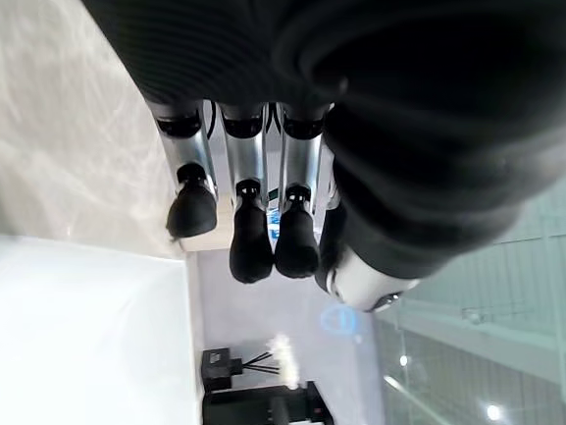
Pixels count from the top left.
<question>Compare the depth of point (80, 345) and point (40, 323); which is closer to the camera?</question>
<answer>point (40, 323)</answer>
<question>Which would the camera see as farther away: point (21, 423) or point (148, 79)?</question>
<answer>point (21, 423)</answer>
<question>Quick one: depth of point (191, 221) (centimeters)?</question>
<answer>12.8cm</answer>
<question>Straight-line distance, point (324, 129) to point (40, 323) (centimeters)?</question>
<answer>14.5cm</answer>
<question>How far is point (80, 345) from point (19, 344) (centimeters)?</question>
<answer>4.7cm</answer>
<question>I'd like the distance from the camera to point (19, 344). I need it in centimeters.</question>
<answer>11.6cm</answer>
